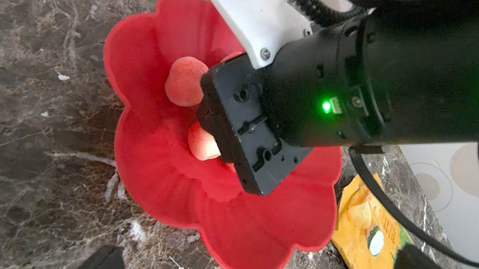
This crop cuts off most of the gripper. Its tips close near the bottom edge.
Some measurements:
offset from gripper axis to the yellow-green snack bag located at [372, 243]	right by 13.9 centimeters, down by 20.6 centimeters
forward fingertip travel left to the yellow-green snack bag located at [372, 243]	16.6 centimeters
